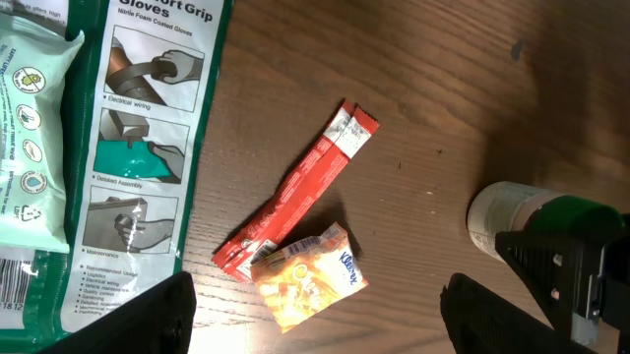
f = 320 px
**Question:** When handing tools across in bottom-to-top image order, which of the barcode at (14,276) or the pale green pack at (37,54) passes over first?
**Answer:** the barcode

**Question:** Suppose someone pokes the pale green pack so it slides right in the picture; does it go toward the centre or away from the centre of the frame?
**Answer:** toward the centre

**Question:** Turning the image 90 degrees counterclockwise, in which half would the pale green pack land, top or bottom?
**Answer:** bottom

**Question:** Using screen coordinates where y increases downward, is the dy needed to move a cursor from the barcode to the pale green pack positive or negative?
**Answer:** negative

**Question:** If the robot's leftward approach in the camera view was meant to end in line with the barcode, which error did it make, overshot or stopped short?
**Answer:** stopped short

